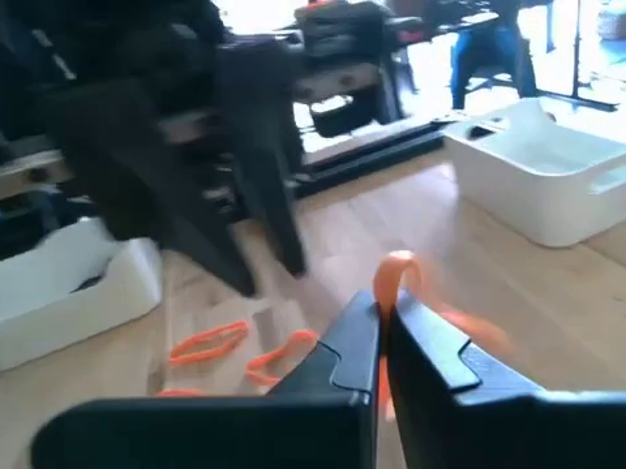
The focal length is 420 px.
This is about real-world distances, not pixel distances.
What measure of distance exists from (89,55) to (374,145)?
0.569m

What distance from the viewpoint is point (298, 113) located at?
0.169 meters

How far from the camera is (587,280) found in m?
0.338

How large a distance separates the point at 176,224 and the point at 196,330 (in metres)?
0.325

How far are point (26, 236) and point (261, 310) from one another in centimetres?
27.6

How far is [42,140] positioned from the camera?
0.487 ft

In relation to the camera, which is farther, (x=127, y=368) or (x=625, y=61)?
(x=625, y=61)

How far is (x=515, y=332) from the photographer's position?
0.314 meters

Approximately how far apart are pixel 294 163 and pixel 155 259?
0.408 m

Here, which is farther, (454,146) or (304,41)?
(454,146)

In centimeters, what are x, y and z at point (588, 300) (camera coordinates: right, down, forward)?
(22.1, 5.3, 32.0)

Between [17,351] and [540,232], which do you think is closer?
[540,232]

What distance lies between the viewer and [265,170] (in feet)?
0.426

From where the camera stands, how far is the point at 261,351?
377 mm

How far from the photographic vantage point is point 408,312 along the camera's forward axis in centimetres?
8.7

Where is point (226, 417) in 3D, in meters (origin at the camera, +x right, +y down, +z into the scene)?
(-0.007, 0.015, 0.035)

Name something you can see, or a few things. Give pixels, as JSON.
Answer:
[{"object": "orange rubber band", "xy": [395, 274]}]

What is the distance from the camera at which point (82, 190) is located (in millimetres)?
141
